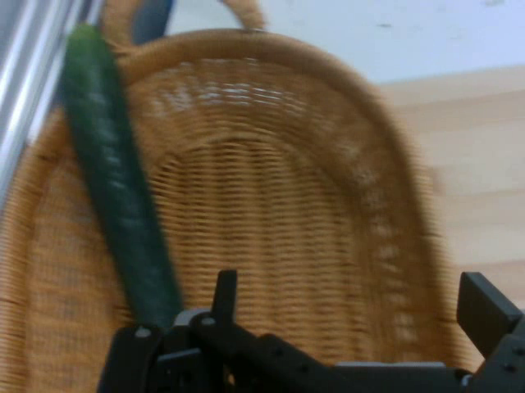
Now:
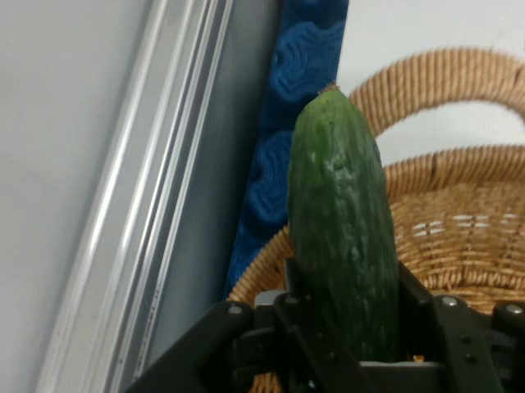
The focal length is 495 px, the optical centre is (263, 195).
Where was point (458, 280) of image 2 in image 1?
[228, 137]
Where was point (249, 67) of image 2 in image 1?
out of view
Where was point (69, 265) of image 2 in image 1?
out of view
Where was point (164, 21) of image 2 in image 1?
out of view
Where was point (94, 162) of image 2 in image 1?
out of view
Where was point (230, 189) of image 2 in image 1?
hidden
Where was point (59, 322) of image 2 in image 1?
out of view
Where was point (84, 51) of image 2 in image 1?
out of view
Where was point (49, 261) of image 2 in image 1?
out of view
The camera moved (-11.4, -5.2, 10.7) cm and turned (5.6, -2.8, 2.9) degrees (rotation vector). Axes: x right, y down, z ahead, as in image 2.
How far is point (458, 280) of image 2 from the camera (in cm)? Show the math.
Same point in image 1: (228, 137)
Lens distortion: small
With the camera's turn undone = (228, 137) rotated by (-5.6, 2.8, -2.9) degrees = (251, 187)
Shift in x = 251 − 458 = -207 px
Pixels from centre = 251 − 263 = -12 px
Depth = (focal length × move right − pixels from centre × move ahead) / shift = (495 × (-11.4) − (-12) × 10.7) / (-207) = (-5643 − (-128.4)) / (-207) = -5514.6 / (-207) = 26.6 cm
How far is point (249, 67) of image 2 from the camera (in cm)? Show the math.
Same point in image 1: out of view, so can't triangulate
Depth ≈ 69.4 cm
